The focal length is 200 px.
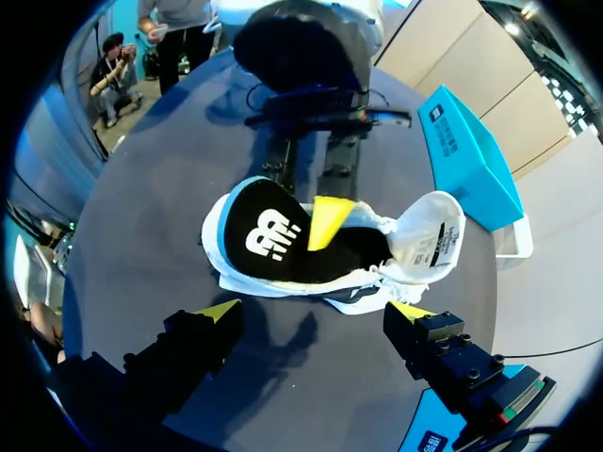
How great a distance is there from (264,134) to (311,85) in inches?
7.76

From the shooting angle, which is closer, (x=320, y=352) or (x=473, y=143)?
(x=320, y=352)

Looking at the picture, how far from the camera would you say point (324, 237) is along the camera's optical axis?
0.424ft

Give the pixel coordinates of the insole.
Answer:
(269, 232)

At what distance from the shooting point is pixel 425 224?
140mm

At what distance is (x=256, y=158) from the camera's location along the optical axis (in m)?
0.269

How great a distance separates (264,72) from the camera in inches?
3.89

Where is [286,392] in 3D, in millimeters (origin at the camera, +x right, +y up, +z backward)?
(-35, -198, -184)

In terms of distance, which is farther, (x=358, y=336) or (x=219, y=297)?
(x=358, y=336)

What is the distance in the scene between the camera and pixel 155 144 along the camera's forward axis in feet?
0.725

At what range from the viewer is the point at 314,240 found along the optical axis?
0.423 feet

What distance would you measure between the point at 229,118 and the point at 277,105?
20.8cm

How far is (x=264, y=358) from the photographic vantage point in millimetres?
192

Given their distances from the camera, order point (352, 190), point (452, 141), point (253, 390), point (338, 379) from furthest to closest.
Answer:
point (452, 141), point (338, 379), point (253, 390), point (352, 190)

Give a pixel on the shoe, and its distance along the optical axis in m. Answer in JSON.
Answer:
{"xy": [430, 226], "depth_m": 0.136}

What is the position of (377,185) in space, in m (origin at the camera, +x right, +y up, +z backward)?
(0.107, 0.080, -0.325)

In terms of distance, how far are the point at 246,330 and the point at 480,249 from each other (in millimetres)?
558

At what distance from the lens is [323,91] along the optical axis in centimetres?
11.8

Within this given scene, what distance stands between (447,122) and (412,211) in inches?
16.87
